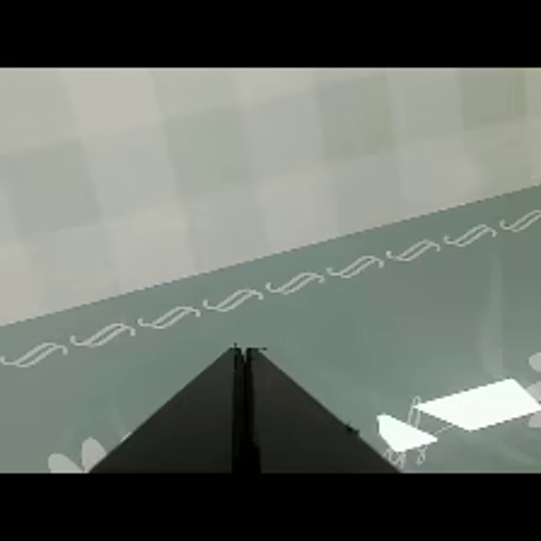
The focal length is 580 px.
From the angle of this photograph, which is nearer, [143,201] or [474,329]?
[143,201]

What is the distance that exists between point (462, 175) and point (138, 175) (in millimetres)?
178

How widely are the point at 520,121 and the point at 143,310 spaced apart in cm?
23.2

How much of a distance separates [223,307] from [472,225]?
0.150 meters

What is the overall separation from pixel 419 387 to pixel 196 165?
185mm

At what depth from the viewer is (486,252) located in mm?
338

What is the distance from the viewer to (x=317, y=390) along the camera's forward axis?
333 mm

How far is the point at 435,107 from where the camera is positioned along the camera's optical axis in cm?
31.2

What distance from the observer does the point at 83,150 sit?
0.277 meters

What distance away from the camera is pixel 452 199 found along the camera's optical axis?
12.85 inches

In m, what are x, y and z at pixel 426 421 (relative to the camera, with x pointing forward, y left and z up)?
(0.353, -0.106, -0.086)

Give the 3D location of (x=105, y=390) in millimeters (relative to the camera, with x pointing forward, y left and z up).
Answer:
(307, 78, -58)

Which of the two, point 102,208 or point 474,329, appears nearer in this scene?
point 102,208

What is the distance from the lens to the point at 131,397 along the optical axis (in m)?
0.311

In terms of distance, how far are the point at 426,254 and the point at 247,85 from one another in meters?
0.137

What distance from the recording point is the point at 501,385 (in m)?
0.360

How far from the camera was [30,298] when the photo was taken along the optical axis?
0.947 feet

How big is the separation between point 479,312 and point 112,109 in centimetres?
23.6

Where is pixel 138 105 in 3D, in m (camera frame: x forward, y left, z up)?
(0.277, 0.054, 0.084)

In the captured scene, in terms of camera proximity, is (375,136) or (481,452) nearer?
(375,136)

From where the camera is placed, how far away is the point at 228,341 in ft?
1.038
